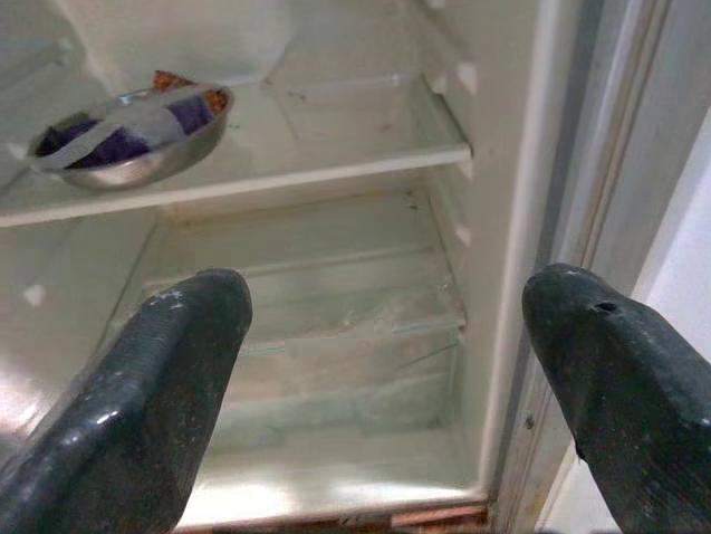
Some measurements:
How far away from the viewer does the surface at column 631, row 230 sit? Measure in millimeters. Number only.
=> 191
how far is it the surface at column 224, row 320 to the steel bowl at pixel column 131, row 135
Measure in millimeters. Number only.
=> 314
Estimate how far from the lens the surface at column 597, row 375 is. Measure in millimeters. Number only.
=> 74
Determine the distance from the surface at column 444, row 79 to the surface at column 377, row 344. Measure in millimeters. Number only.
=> 259
